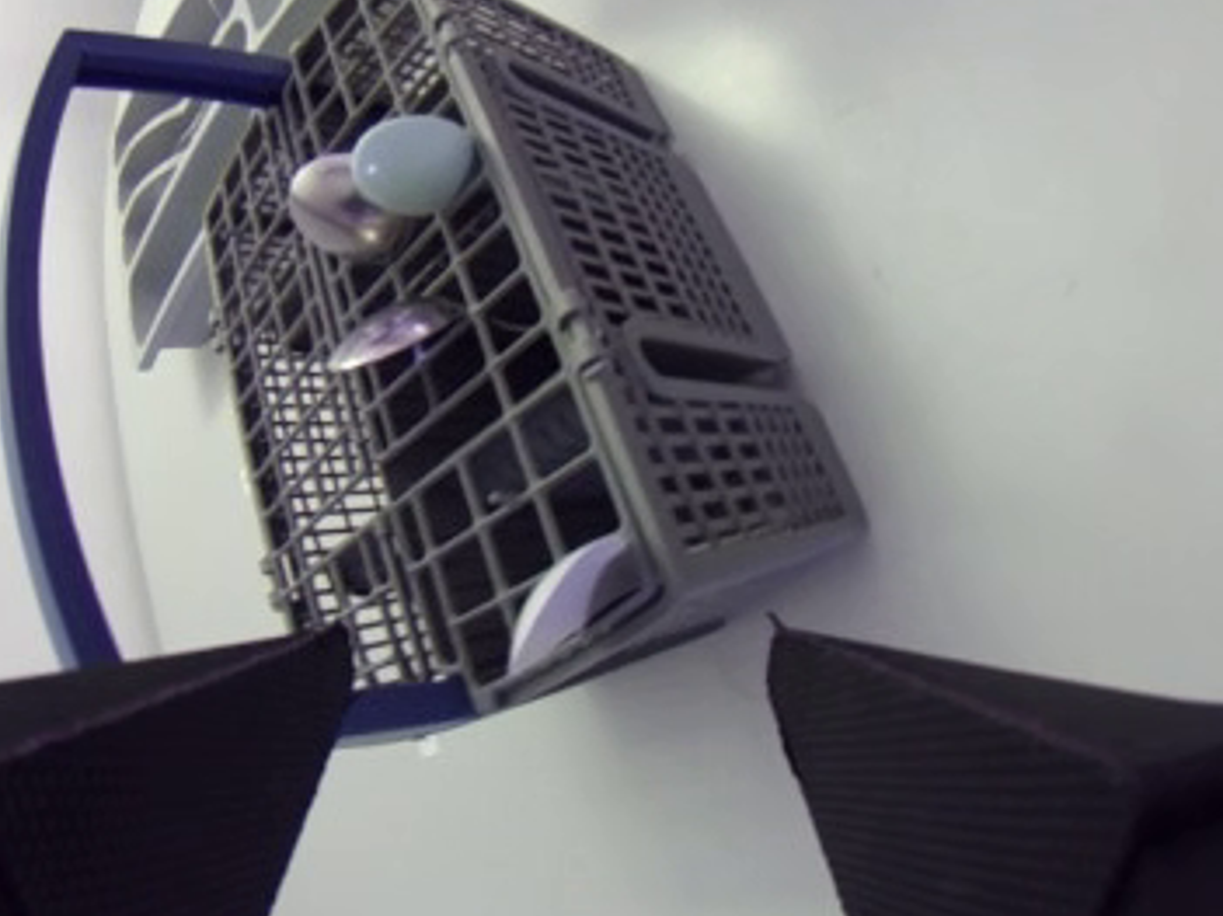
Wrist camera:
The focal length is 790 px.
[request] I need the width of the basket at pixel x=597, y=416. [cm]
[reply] 17.6 cm
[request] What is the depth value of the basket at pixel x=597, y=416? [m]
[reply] 0.157 m
